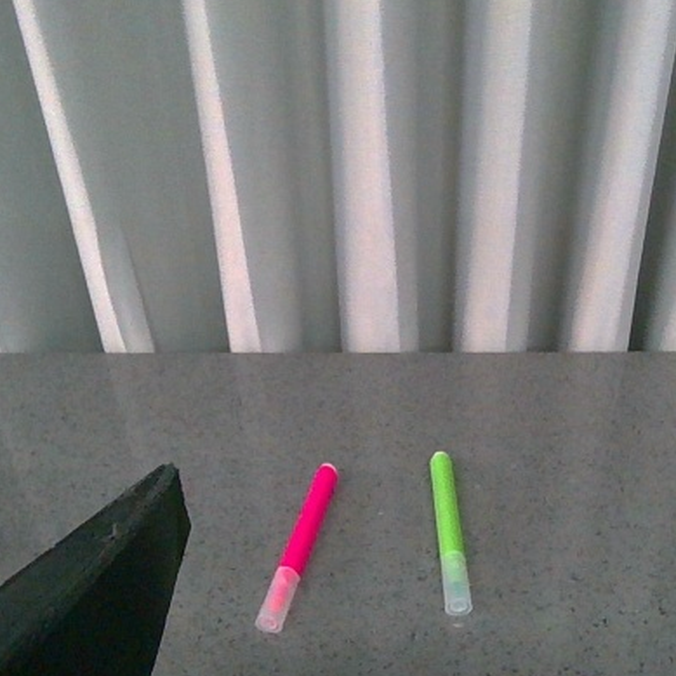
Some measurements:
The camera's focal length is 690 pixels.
1. How much up-down offset separates the green marker seen at (452,550) from the TCP's approach line in the tool frame? Give it in inches.
10.4 inches down in the tool frame.
2. Move the jaws to point at the pink pen seen at (285,581): how far each way? Give it in inches.
About 3.0 inches to the left and 10.5 inches down.
3. Distance the end effector must still advance to come level with the pink pen seen at (285,581)? Give it in inches.
Roughly 8.2 inches ahead of the tips.
